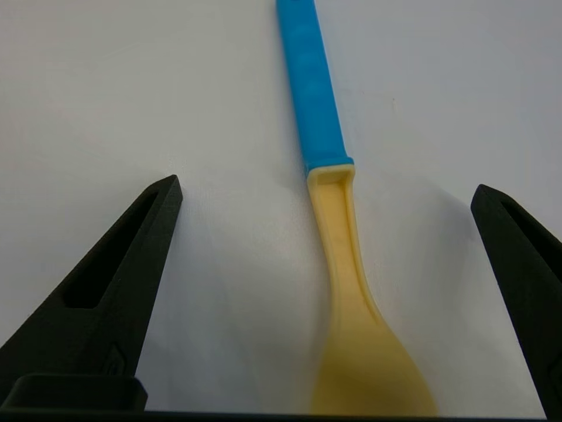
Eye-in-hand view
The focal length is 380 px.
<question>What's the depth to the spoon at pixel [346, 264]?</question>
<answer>13.8 cm.</answer>
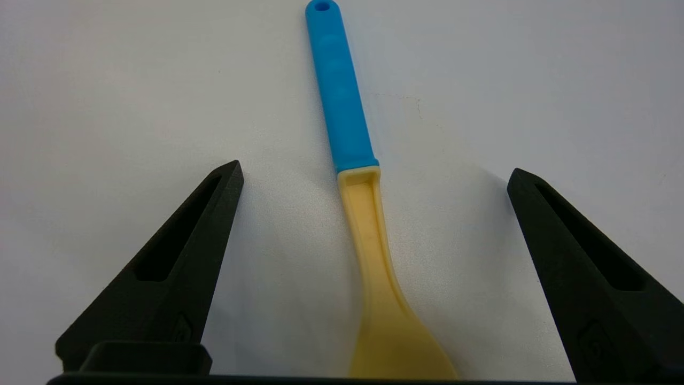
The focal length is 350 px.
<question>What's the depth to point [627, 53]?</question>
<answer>17.0 cm.</answer>
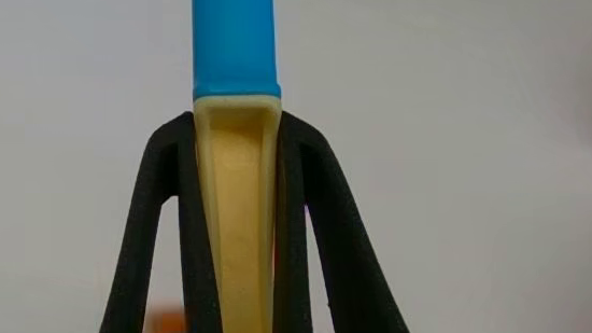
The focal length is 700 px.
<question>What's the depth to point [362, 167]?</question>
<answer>39.2 cm.</answer>
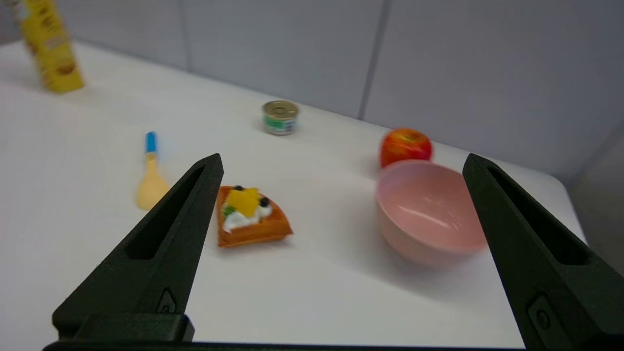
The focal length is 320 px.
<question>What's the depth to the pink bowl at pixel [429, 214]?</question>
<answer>44.1 cm.</answer>
